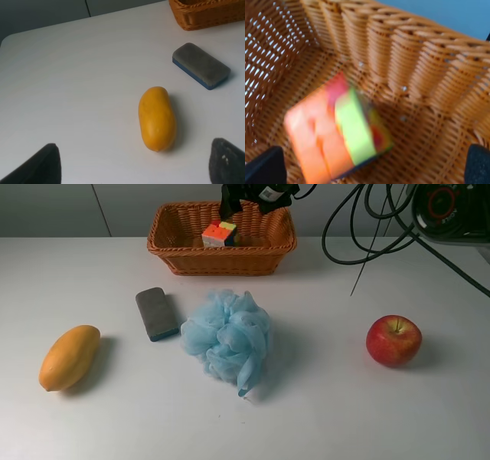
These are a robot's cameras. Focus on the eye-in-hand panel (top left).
What's the sideways correction so the jaws line up with the mango at pixel (x=157, y=118)? (in cm) Tell me briefly.

For the mango at pixel (x=157, y=118): 5.6 cm right.

By how much should the gripper move forward to bring its tips level with the mango at pixel (x=157, y=118)? (in cm) Tell me briefly.

17.9 cm forward.

